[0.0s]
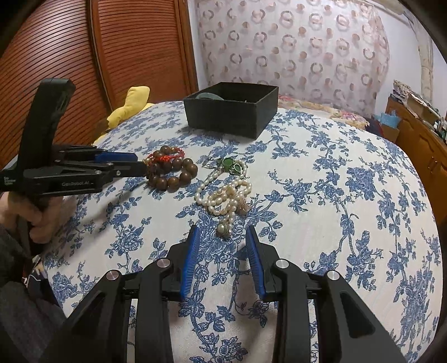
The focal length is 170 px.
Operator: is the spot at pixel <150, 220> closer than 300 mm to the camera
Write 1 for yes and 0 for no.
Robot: 1
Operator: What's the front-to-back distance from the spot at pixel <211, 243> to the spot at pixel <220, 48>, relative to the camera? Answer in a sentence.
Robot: Compared with the spot at pixel <211, 243>, the spot at pixel <220, 48> is farther from the lens by 1495 mm.
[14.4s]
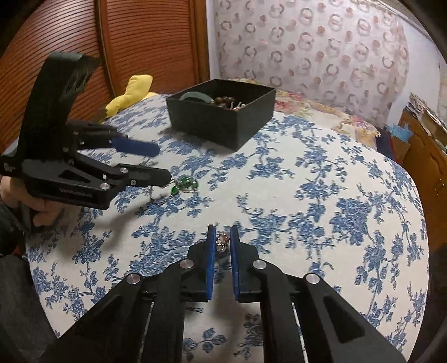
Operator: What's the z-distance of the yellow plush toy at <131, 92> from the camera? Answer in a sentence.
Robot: Seen from the camera, the yellow plush toy at <131, 92> lies at a depth of 538 mm.
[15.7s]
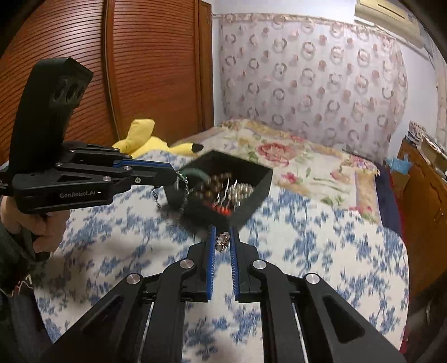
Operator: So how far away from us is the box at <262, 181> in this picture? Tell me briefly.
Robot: The scene depth at the box at <262, 181> is 245 mm.
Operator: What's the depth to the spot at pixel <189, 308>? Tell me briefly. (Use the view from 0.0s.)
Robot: The depth of the spot at pixel <189, 308> is 101 mm.
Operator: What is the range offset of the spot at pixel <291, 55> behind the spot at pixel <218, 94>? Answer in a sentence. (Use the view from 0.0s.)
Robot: Behind the spot at pixel <218, 94>, at a greater camera distance, sits the spot at pixel <291, 55>, by 1057 mm.
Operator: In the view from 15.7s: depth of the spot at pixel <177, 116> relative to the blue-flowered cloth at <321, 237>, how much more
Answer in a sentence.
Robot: Relative to the blue-flowered cloth at <321, 237>, the spot at pixel <177, 116> is further back by 888 mm.
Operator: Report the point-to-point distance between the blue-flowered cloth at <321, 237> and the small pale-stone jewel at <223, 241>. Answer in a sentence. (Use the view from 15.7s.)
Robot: The segment joining the blue-flowered cloth at <321, 237> and the small pale-stone jewel at <223, 241> has a length of 189 mm.
